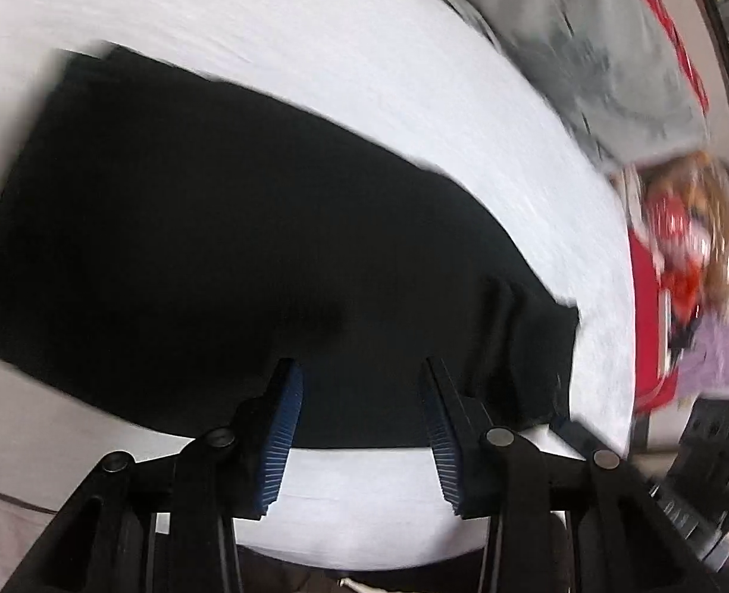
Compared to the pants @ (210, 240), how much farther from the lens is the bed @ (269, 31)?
Roughly 3.5 cm
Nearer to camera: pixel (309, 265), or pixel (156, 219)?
Pixel (156, 219)
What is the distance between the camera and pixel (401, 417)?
Roughly 18.7 cm
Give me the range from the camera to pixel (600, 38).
Roughly 31.5 cm
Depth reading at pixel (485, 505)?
Roughly 6.6 cm
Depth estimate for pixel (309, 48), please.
Roughly 18.4 cm
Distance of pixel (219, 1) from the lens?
Roughly 14.9 cm
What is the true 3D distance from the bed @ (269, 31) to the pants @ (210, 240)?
Roughly 13.6 cm
